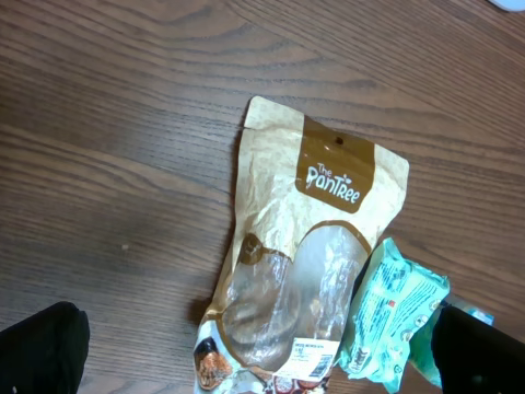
<question>Which way would a fan aimed from the teal packet at column 403, row 291 at the brown pouch push the air, left or right as seen by the camera?
1) right 2) left</question>
<answer>2) left</answer>
<question>Of the two ends of the x-interval covering the teal packet at column 403, row 291 and the brown pouch, which, left or right, is set by the teal packet at column 403, row 291?
1) right 2) left</question>
<answer>1) right</answer>
<question>Viewing this photo on a small screen that starts at the top and scrolls down, which of the brown pouch or the teal packet at column 403, row 291 comes into view last?
1) the brown pouch 2) the teal packet</question>
<answer>2) the teal packet</answer>
